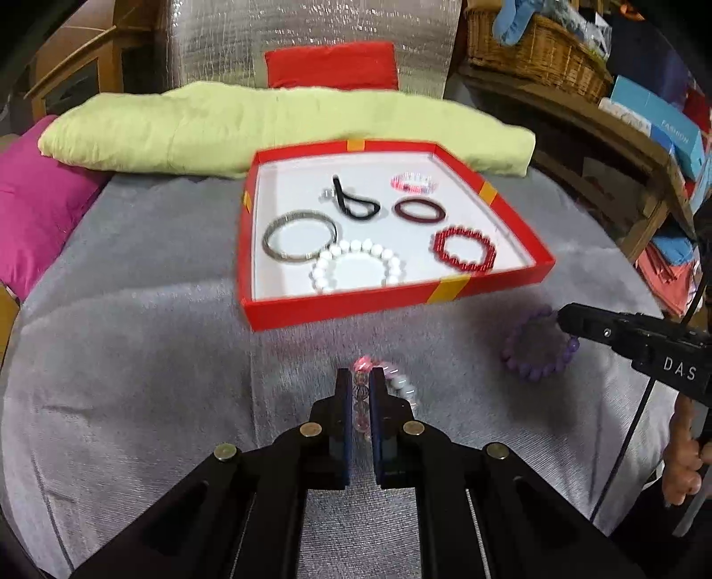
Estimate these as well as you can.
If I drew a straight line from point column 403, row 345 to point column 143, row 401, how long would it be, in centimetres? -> That's roughly 17.5 centimetres.
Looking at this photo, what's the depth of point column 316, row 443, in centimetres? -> Looks like 7.6 centimetres.
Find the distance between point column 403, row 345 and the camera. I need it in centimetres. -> That's 17.1 centimetres.
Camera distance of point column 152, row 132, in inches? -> 9.0 inches, roughly.
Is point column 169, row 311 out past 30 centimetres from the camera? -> no
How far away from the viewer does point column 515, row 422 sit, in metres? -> The camera is 0.138 metres from point column 515, row 422.
